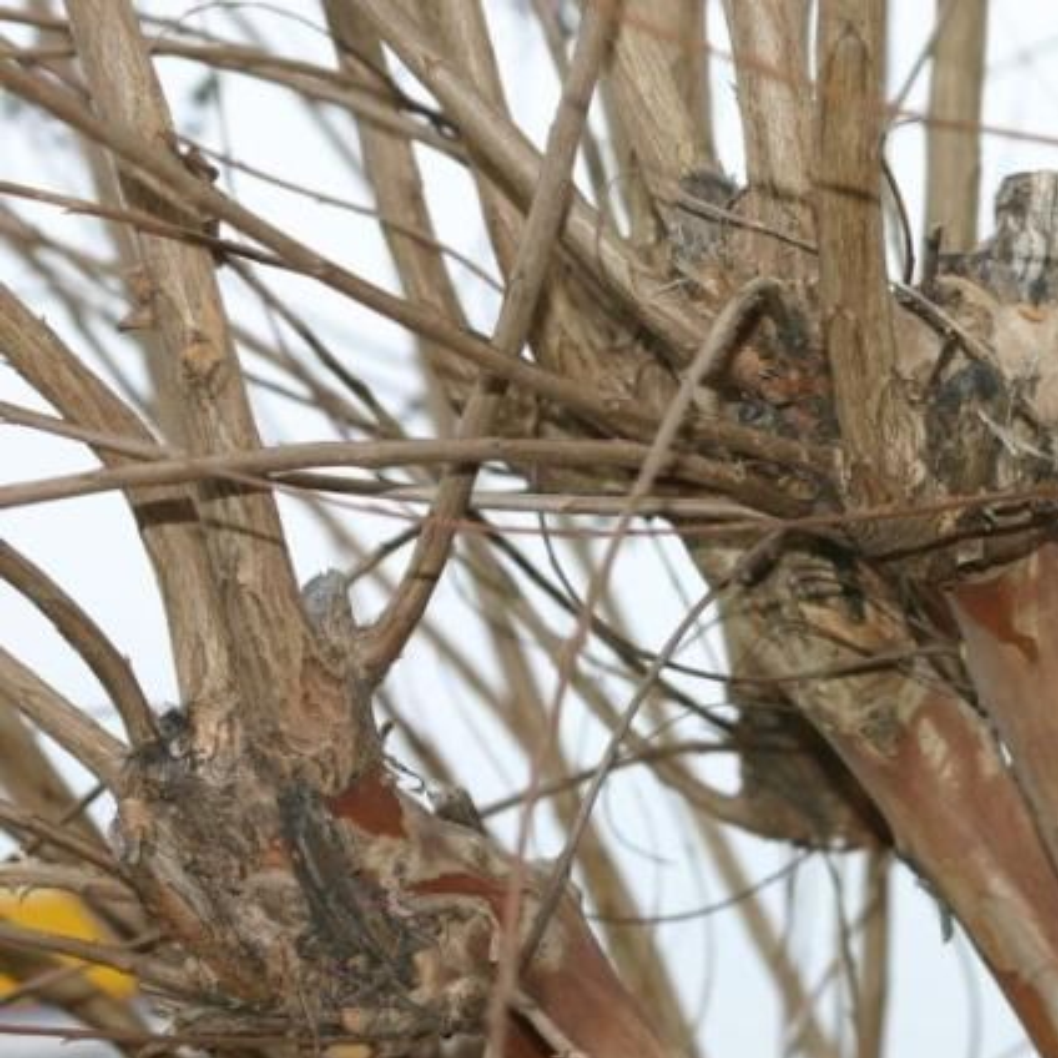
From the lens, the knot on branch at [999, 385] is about 1.2 meters away.
